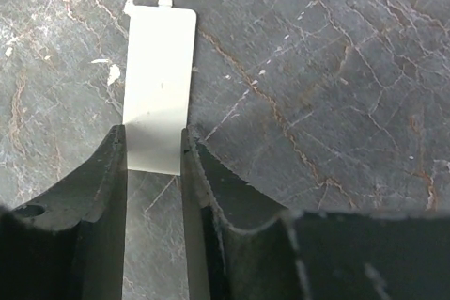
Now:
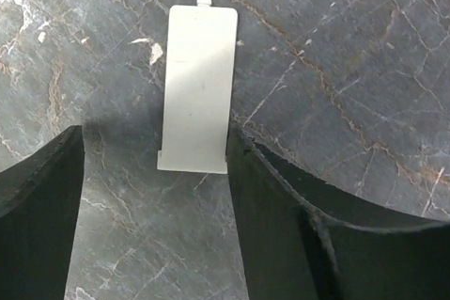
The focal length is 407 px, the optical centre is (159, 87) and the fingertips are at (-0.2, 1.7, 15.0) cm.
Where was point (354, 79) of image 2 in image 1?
[307, 112]
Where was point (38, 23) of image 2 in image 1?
[6, 39]
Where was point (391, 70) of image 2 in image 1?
[344, 105]
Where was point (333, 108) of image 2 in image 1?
[285, 140]
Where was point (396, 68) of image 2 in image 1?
[350, 104]
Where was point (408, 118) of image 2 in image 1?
[362, 155]
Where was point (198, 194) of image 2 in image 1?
[148, 216]
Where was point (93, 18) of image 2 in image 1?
[57, 37]
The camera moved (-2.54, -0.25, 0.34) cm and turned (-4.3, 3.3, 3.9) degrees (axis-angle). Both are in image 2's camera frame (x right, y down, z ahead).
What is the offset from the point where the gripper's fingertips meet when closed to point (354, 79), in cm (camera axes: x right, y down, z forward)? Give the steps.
Same point in image 1: (307, 112)
Lens distortion: small
Corrected for the turn = (307, 112) rotated by (4.3, -3.3, -3.9) degrees = (281, 72)
Shift in x = 281 − 354 = -73 px
Pixels from centre = 281 − 159 = 122 px
Depth = (focal length × move right − pixels from centre × move ahead) ÷ shift = (407 × (-2.54) − 122 × 0.34) ÷ (-73) = (-1033.78 − 41.48) ÷ (-73) = -1075.26 ÷ (-73) = 14.7 cm
Right of the camera = (x − centre x) × depth ÷ focal length = (354 − 159) × 14.7 ÷ 407 = 7.0 cm
Down from the camera = (y − centre y) × depth ÷ focal length = (79 − 87) × 14.7 ÷ 407 = -0.3 cm
From the fingertips = (right, down, depth) − fingertips = (7.0, -0.3, 14.7) − (-0.2, 1.7, 15.0) = (7.2, -2.0, -0.3) cm
Would the fingertips close on that exact spot? no
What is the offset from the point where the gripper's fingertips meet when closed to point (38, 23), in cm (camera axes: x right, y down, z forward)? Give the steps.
Same point in image 1: (6, 39)
Lens distortion: small
Corrected for the turn = (6, 39) rotated by (4.3, -3.3, -3.9) degrees = (-27, 18)
Shift in x = -27 − 38 = -65 px
Pixels from centre = -27 − 159 = -186 px
Depth = (focal length × move right − pixels from centre × move ahead) ÷ shift = (407 × (-2.54) − (-186) × 0.34) ÷ (-65) = (-1033.78 − (-63.24)) ÷ (-65) = -970.54 ÷ (-65) = 14.9 cm
Right of the camera = (x − centre x) × depth ÷ focal length = (38 − 159) × 14.9 ÷ 407 = -4.4 cm
Down from the camera = (y − centre y) × depth ÷ focal length = (23 − 87) × 14.9 ÷ 407 = -2.3 cm
From the fingertips = (right, down, depth) − fingertips = (-4.4, -2.3, 14.9) − (-0.2, 1.7, 15.0) = (-4.2, -4.0, -0.1) cm
Would the fingertips close on that exact spot? no
